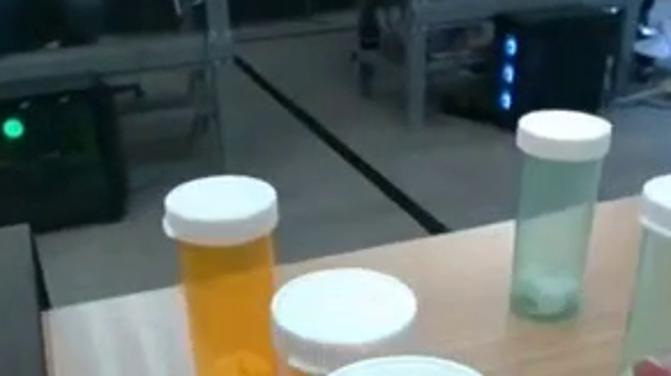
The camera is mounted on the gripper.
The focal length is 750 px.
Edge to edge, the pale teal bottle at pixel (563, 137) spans 2 centimetres.
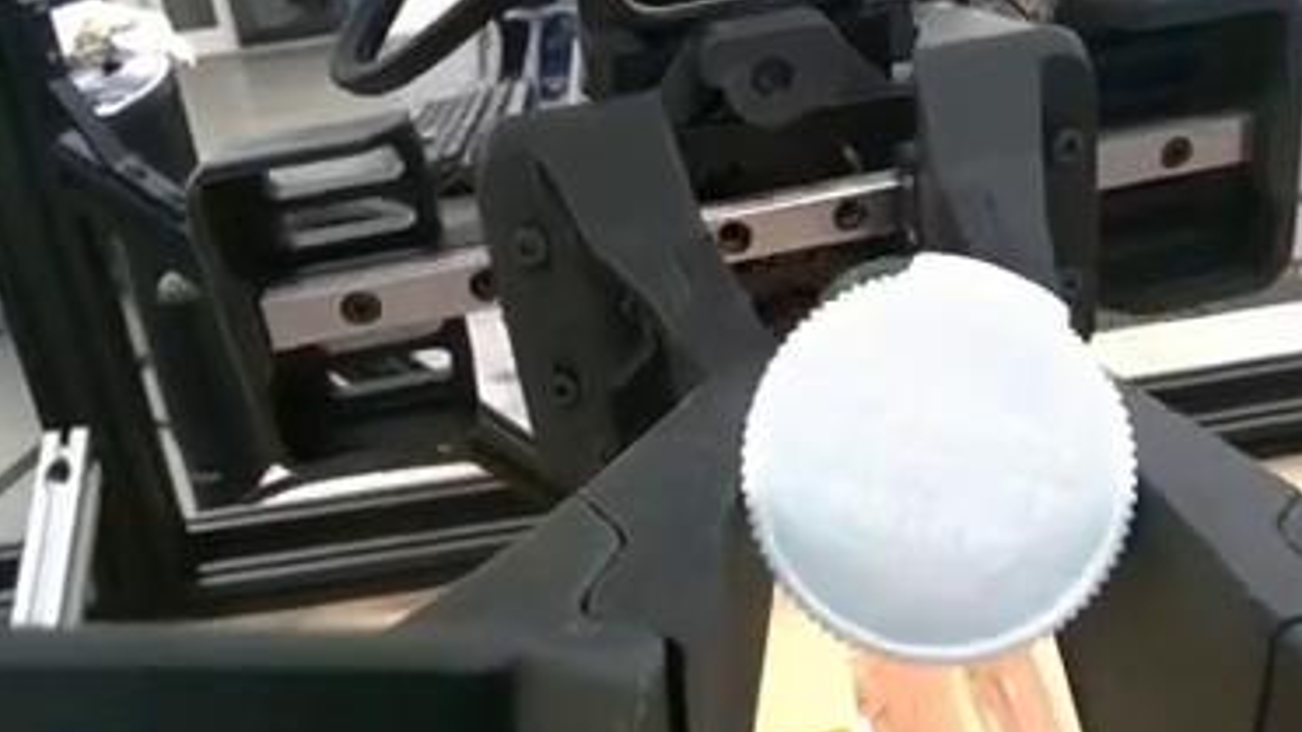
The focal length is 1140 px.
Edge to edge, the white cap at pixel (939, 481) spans 3 centimetres.
